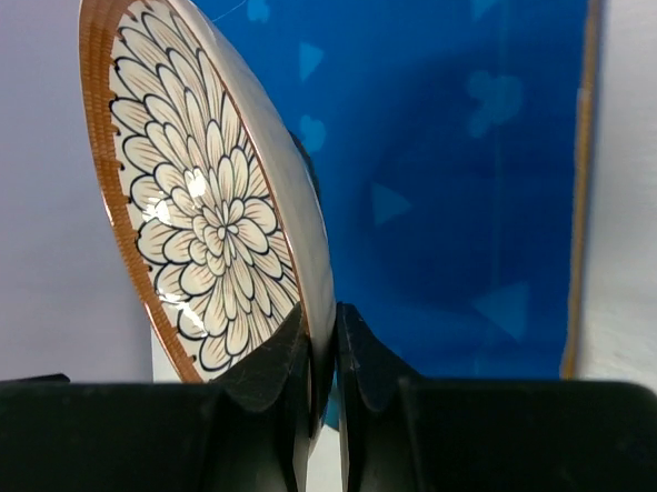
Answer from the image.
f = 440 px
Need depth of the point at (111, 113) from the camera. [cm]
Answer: around 22.2 centimeters
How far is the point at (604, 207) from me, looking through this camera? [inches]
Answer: around 7.8 inches
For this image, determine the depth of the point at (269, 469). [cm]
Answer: around 6.1 centimeters
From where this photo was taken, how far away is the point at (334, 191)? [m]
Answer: around 0.334 meters
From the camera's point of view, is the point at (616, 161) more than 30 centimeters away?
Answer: no
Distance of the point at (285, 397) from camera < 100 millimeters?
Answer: yes
